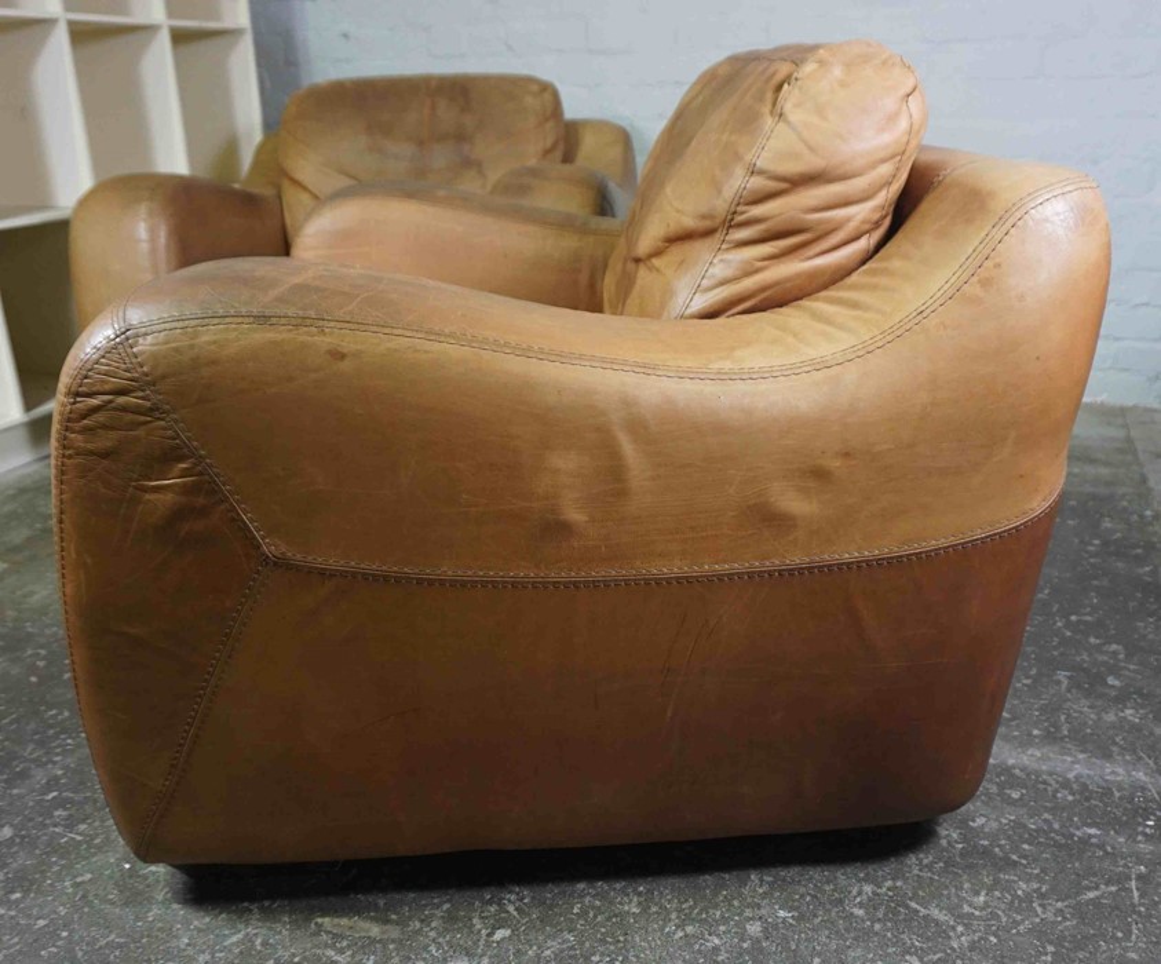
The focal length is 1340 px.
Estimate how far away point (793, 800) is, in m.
1.307
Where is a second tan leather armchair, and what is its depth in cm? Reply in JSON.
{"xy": [351, 153], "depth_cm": 253.4}
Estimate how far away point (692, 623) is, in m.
1.190
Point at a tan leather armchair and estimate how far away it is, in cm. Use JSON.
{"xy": [574, 525], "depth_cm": 113.7}
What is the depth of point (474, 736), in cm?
122.4
